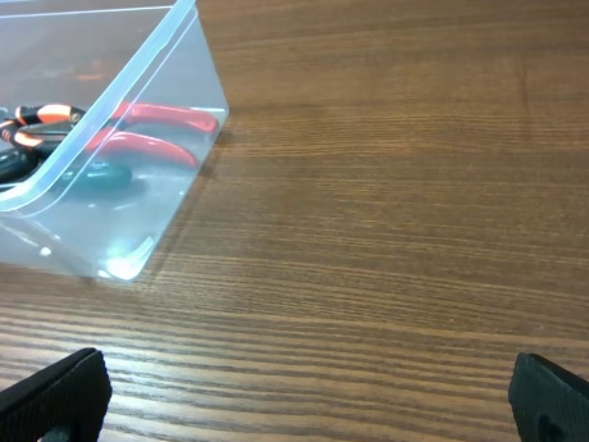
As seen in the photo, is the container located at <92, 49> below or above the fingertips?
above
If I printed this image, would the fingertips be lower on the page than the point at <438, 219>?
yes
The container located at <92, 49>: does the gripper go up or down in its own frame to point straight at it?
up
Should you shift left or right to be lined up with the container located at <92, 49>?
left
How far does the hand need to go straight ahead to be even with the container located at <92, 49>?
around 11.4 in
